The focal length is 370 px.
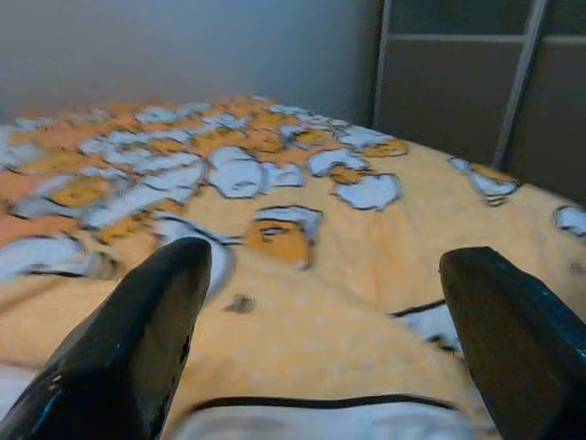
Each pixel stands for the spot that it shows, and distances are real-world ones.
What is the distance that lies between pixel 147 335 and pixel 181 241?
3.7 centimetres

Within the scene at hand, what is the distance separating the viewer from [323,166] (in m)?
0.751

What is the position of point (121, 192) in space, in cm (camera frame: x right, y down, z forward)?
(-31.2, -4.8, 66.2)

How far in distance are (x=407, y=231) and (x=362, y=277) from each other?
0.433 feet

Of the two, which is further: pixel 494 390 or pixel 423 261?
pixel 423 261

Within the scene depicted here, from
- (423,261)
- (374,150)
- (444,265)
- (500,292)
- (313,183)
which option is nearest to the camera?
(500,292)

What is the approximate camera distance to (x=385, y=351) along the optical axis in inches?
13.05

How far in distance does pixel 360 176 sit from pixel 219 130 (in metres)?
0.474

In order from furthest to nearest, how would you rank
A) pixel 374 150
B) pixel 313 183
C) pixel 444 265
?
pixel 374 150 > pixel 313 183 > pixel 444 265

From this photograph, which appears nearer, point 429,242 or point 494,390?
point 494,390

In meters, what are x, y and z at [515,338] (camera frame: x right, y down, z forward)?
(0.041, 0.023, 0.070)

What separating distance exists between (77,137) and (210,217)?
0.631 m

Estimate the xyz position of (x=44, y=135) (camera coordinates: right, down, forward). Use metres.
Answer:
(-0.674, -0.224, 0.988)

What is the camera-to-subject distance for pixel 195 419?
0.924 feet

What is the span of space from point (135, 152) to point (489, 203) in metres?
0.747

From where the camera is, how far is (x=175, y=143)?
916mm

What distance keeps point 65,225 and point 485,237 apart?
2.048 feet

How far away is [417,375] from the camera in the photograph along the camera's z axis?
0.323 meters

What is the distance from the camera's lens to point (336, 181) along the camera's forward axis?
0.681 meters

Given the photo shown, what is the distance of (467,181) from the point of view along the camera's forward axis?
701mm

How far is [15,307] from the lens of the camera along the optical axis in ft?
1.242

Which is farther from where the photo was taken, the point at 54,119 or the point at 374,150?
the point at 54,119

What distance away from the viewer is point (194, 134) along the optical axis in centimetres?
98.8
